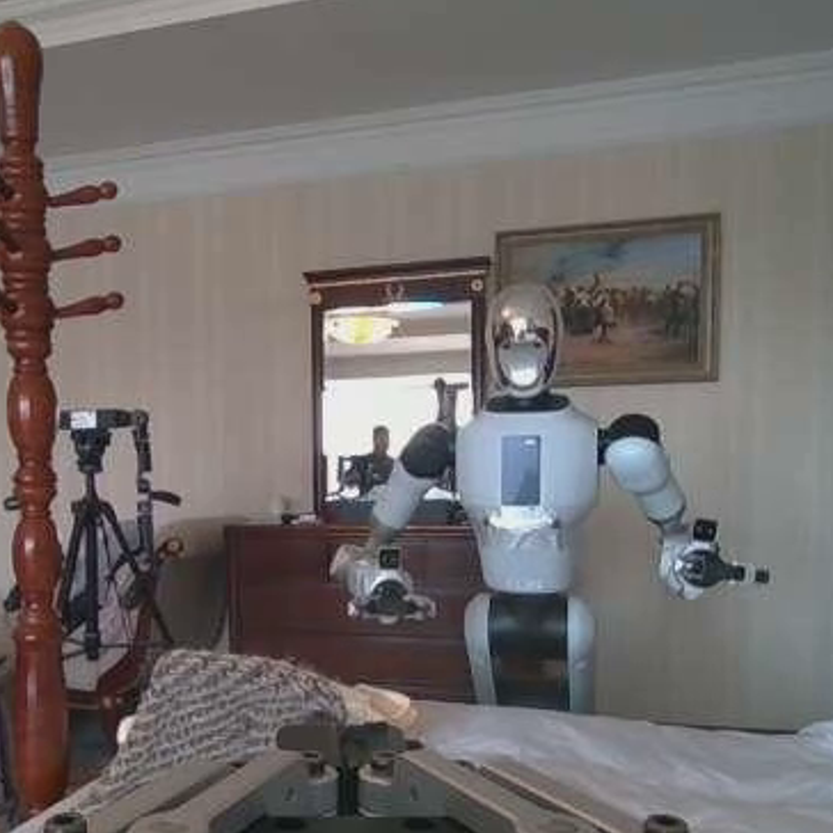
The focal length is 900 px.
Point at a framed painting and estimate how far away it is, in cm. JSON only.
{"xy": [632, 284], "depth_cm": 333.2}
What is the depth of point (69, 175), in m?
4.023
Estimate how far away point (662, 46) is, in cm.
301.4
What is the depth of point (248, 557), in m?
3.451
